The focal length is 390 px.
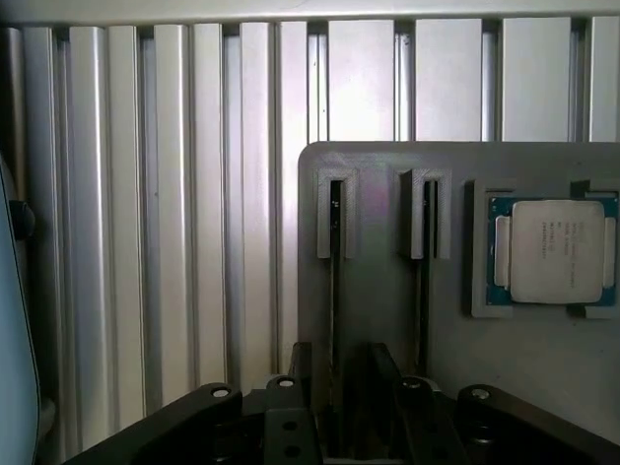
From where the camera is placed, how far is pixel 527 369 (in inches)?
6.77

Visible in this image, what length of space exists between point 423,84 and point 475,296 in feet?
0.320

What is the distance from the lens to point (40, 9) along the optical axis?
182 millimetres

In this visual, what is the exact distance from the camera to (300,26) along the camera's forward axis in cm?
17.9

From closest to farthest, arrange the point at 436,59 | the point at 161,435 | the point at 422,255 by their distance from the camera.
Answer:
the point at 161,435, the point at 422,255, the point at 436,59

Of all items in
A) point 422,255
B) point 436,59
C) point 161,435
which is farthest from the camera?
point 436,59

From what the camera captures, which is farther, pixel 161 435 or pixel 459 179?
pixel 459 179

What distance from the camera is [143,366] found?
0.603 feet

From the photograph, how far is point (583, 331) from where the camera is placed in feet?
0.560

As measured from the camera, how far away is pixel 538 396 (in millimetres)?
172

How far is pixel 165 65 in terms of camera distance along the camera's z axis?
181mm

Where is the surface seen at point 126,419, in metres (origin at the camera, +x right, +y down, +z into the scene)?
(-0.088, 0.090, 0.184)

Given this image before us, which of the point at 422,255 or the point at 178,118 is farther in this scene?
the point at 178,118

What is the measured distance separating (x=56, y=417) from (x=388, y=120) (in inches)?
8.34

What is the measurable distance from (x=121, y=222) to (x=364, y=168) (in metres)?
0.116

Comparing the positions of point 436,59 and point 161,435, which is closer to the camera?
point 161,435

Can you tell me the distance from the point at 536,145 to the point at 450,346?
0.318 ft

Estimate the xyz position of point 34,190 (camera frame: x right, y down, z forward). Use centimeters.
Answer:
(-13.2, -2.0, 18.4)

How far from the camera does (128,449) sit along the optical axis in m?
0.075

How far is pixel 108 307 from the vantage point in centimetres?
18.4

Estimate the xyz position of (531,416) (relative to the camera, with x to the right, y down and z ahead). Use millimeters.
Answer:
(51, 42, 88)

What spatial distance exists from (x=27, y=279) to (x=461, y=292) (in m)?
0.203

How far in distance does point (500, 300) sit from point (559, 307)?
34 mm
